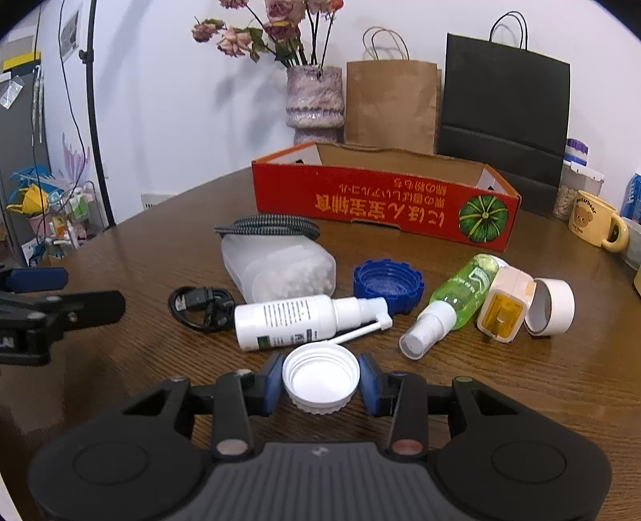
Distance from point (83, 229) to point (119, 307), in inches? 69.8 in.
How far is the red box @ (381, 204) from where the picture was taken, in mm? 332 mm.
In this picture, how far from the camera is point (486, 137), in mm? 445 mm.
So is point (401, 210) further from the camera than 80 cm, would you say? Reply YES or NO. NO.
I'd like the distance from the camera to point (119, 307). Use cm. 13.8 cm.
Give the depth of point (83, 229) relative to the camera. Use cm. 130.8 cm.
